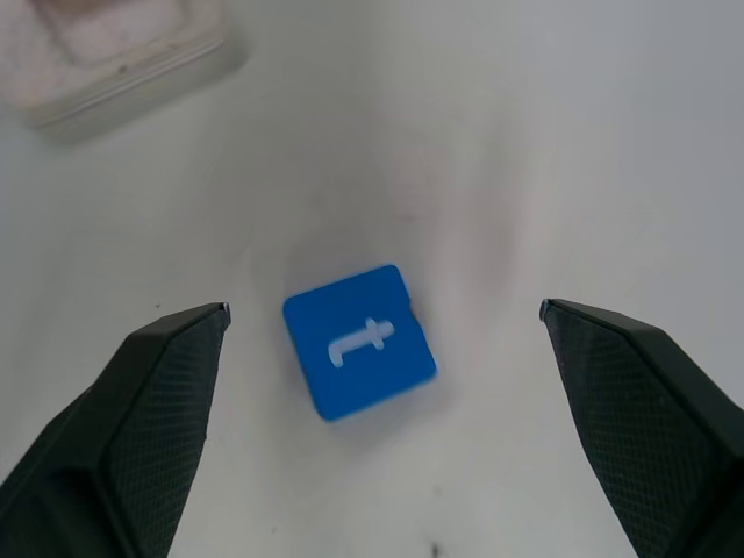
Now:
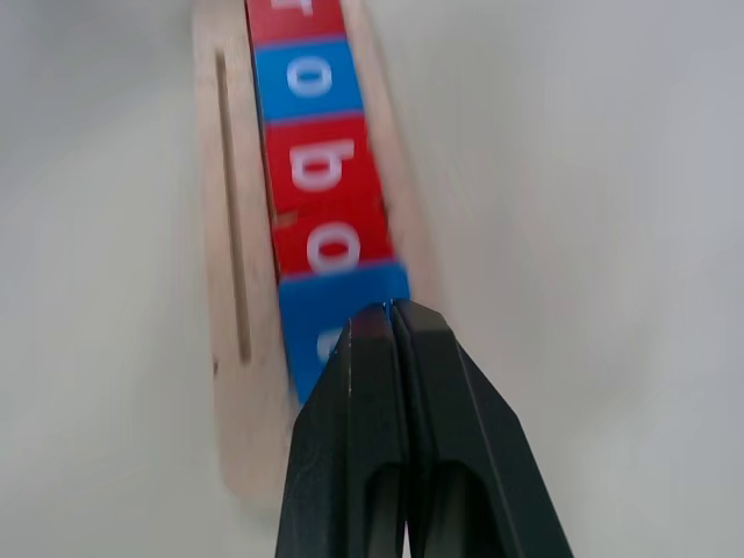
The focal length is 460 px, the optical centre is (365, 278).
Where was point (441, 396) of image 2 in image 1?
on the gripper
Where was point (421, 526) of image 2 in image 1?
on the gripper
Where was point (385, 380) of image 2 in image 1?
on the gripper
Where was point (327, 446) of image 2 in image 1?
on the gripper
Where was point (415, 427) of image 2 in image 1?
on the gripper
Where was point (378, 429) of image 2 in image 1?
on the gripper
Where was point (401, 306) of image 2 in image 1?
on the gripper
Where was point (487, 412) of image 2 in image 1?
on the gripper
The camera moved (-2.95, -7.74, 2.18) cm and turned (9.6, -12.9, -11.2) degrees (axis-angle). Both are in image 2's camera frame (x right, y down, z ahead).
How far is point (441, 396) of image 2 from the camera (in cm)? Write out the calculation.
Match in image 1: it moves with the camera, so can't triangulate
Depth by eye ≈ 6.4 cm
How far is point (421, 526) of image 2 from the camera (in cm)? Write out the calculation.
Match in image 1: it moves with the camera, so can't triangulate
Depth by eye ≈ 6.5 cm
